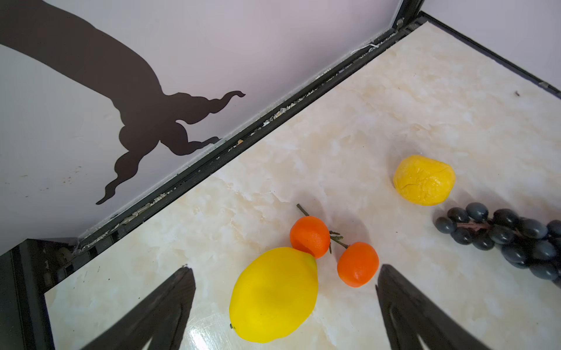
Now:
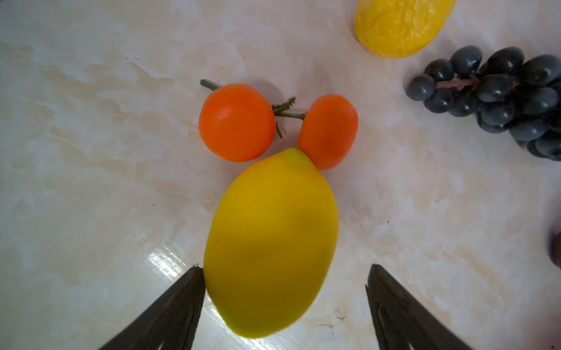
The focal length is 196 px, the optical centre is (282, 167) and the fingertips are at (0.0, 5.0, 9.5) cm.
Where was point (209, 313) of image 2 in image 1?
out of view
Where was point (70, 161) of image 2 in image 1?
[236, 239]
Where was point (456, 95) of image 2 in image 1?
[474, 234]
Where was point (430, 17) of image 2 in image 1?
[438, 191]
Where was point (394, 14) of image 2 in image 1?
[415, 186]
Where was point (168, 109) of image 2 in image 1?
[284, 218]
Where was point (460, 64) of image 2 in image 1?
[472, 213]
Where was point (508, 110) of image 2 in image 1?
[518, 252]
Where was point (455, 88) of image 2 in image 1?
[472, 229]
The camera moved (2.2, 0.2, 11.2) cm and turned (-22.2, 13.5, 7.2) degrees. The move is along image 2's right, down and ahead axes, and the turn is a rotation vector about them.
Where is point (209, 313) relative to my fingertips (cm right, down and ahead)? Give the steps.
In image 1: out of view, so can't triangulate
Estimated depth ≈ 12.9 cm
Right of the camera ≈ -4.9 cm
Down from the camera ≈ 9.0 cm
From the fingertips = (right, down, depth) − fingertips = (-4.9, 9.0, 12.9) − (0.0, 5.0, 9.5) = (-4.9, 4.0, 3.4) cm
Between the fingers? no
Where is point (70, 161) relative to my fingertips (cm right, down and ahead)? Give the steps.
In image 1: (236, 239)
Lens distortion: small
Corrected for the turn = (236, 239) rotated by (22.2, -13.5, -7.2) degrees = (193, 170)
Shift in x = 193 − 70 = 123 px
Pixels from centre = 193 − 282 = -89 px
Depth = (focal length × move right − pixels from centre × move ahead) / shift = (196 × 2.2 − (-89) × 11.2) / 123 = (431.2 − (-996.8)) / 123 = 1428 / 123 = 11.6 cm
Right of the camera = (x − centre x) × depth / focal length = (70 − 282) × 11.6 / 196 = -12.5 cm
Down from the camera = (y − centre y) × depth / focal length = (161 − 167) × 11.6 / 196 = -0.4 cm
From the fingertips = (right, down, depth) − fingertips = (-12.5, -0.4, 11.6) − (0.0, 5.0, 9.5) = (-12.5, -5.4, 2.1) cm
Between the fingers? no
